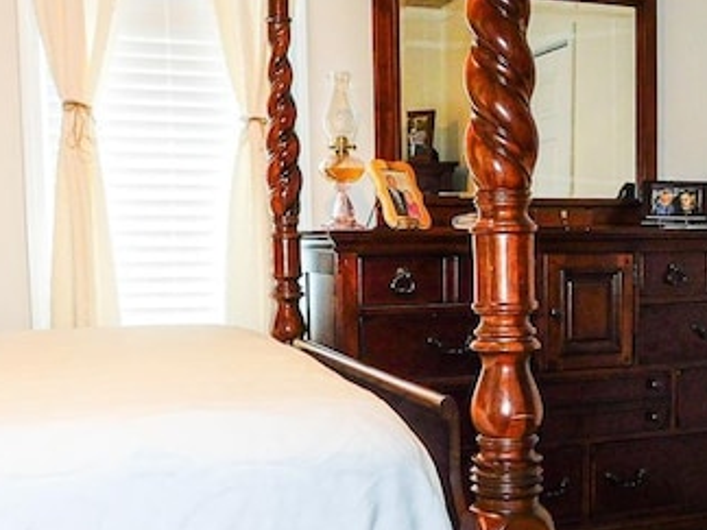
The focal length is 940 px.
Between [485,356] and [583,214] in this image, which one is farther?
[583,214]

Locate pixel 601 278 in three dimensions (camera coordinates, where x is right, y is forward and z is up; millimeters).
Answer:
(808, 2994, -42)

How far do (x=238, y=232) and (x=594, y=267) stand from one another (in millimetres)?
1193

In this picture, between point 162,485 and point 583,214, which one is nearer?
point 162,485

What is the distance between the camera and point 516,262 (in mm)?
1311

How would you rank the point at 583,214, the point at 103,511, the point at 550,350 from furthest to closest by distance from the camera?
the point at 583,214
the point at 550,350
the point at 103,511

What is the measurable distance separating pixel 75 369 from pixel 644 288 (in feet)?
6.36

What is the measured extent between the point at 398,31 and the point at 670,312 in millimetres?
1373

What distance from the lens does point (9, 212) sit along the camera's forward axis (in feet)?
10.4

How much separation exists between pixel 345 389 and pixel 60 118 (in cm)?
205

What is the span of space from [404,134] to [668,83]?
3.72 ft

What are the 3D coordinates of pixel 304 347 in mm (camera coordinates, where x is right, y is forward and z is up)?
(-120, 2411, -211)

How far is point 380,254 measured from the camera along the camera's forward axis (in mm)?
2788

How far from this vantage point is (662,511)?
3.08 meters

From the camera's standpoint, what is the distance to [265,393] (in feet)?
4.75

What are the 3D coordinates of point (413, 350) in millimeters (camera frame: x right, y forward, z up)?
(183, 2818, -256)

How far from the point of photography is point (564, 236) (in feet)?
9.60

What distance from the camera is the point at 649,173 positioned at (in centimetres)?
358

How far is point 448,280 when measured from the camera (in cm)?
284

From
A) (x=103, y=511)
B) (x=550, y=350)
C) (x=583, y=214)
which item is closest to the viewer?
(x=103, y=511)

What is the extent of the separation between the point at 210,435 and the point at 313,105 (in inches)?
87.3

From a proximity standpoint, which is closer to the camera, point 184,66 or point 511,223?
point 511,223

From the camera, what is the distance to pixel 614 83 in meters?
3.54
